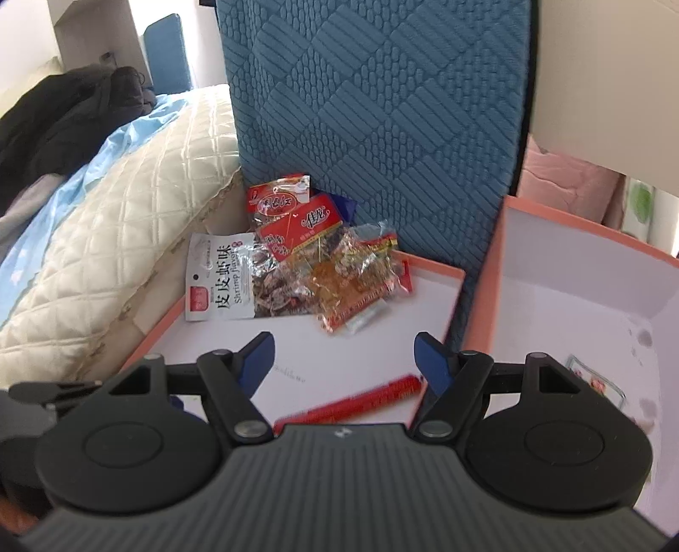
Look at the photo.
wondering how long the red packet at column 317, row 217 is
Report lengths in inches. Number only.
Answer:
3.8
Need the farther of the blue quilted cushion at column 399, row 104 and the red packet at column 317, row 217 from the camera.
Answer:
red packet
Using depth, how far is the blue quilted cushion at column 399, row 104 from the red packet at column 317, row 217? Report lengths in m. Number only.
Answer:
0.163
